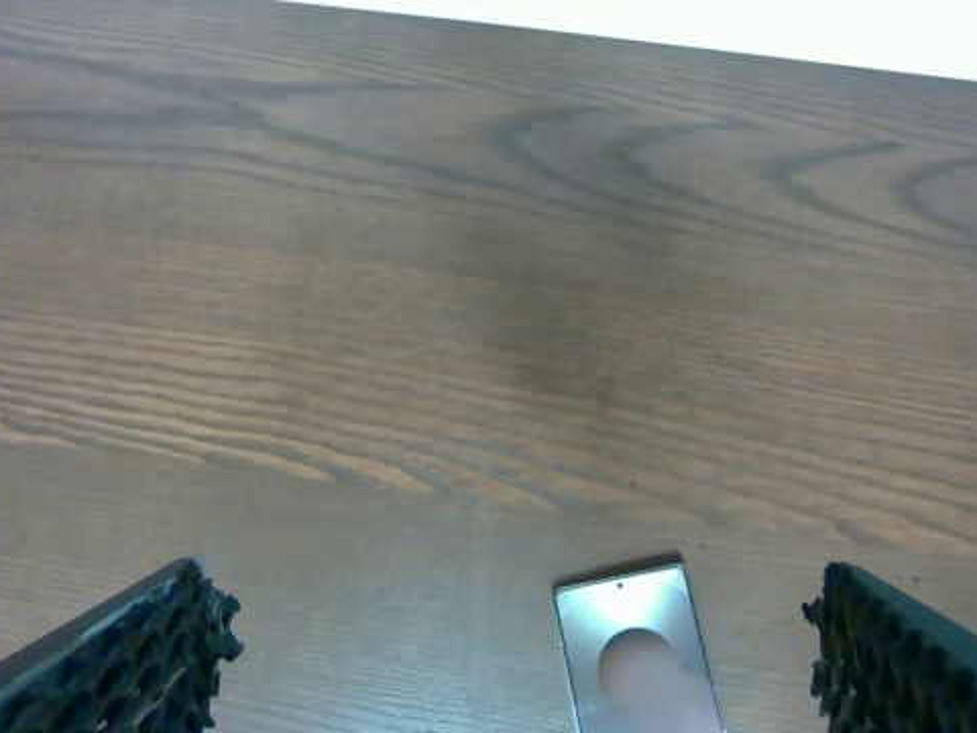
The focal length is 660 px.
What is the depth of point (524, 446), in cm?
40.2
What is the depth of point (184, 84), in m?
0.48
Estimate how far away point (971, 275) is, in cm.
44.6
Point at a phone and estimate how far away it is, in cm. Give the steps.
Location: (627, 622)
Endpoints: (567, 671), (701, 641)
Size in the image = √((701 - 567)² + (671 - 641)²) = 137 px
Actual size ≈ 7.5 cm
Distance = focal length × actual size / size in the image = 660 × 7.5 / 137 = 36.1 cm
